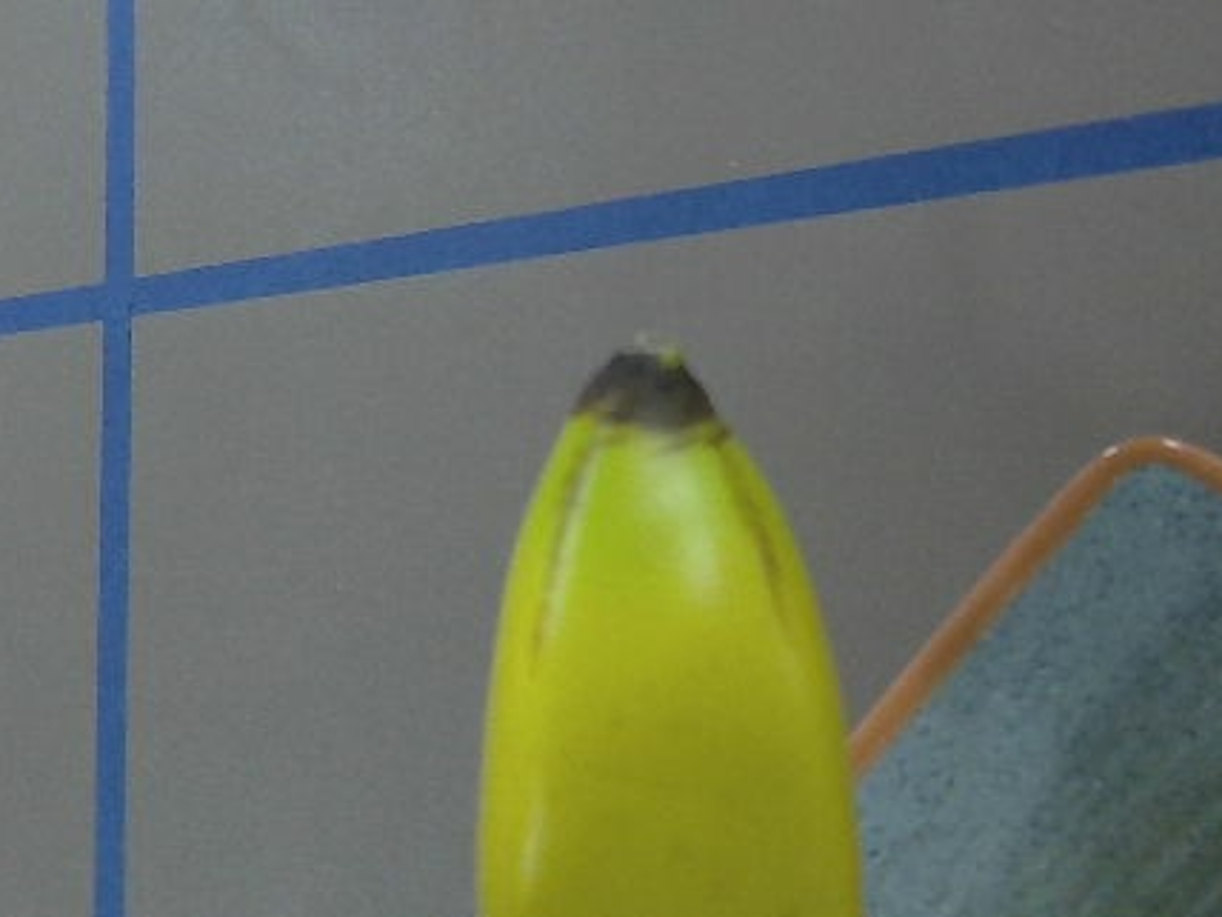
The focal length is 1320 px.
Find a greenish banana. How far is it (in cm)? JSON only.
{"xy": [669, 818], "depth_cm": 12.4}
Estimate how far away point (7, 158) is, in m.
0.377
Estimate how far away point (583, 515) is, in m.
0.140
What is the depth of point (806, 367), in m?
0.263
